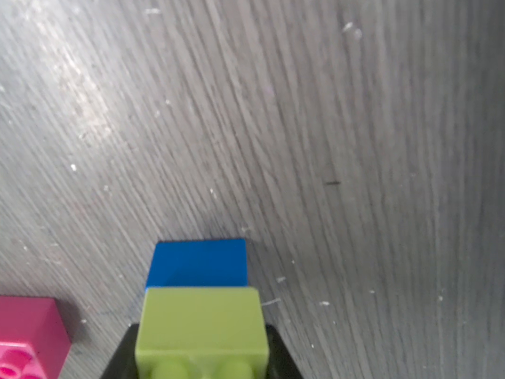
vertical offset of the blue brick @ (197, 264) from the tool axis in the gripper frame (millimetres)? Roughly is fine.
up by 12
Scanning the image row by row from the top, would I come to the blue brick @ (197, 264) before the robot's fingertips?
yes
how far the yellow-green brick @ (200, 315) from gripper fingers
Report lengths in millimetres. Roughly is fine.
15
